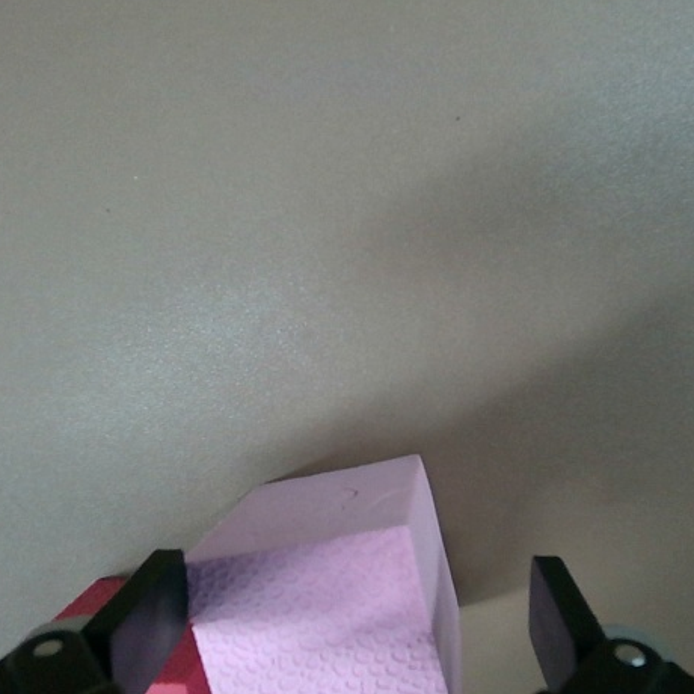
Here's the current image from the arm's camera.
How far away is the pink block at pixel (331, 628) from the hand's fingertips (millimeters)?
approximately 21 millimeters

